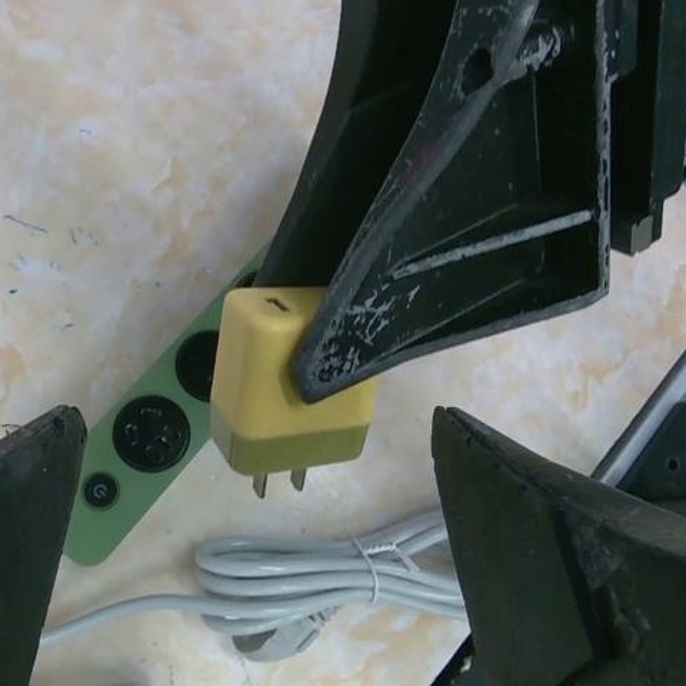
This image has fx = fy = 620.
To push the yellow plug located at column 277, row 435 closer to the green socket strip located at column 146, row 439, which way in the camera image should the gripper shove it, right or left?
Left.
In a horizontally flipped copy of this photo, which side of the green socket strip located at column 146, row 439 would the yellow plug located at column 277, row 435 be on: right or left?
Left.
